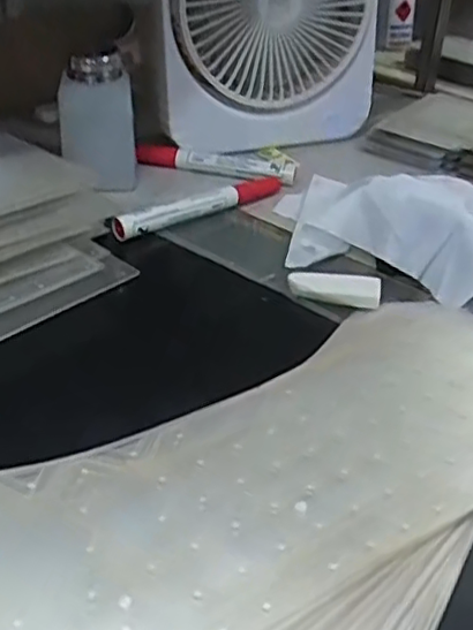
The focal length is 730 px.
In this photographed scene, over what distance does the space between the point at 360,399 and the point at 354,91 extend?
362 mm

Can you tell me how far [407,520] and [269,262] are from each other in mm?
220

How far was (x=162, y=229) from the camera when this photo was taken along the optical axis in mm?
506

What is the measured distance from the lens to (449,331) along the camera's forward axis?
0.41 m

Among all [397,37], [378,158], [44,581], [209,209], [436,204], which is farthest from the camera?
[397,37]

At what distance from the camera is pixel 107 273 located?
457mm

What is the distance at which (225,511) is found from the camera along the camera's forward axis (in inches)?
11.82

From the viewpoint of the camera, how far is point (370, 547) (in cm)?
28.5

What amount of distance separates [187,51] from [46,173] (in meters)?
0.18

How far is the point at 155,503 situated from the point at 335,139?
1.469ft

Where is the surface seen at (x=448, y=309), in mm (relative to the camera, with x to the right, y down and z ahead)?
(129, -3, 437)

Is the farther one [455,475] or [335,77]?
[335,77]

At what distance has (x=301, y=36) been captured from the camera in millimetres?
603

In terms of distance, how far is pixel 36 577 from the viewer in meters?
0.27

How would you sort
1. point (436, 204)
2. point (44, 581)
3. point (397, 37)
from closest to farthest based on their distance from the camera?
1. point (44, 581)
2. point (436, 204)
3. point (397, 37)

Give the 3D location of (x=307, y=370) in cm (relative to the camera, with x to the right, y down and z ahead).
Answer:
(3.7, 2.9, 37.5)

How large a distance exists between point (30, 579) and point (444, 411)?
20.2cm

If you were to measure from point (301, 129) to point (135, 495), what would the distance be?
1.465 ft

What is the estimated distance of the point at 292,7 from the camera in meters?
0.58

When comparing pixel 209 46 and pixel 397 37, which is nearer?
pixel 209 46

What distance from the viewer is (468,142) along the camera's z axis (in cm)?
61.7

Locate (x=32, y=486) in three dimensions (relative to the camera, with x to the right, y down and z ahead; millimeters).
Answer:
(-83, 70, 303)

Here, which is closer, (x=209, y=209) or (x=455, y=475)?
(x=455, y=475)
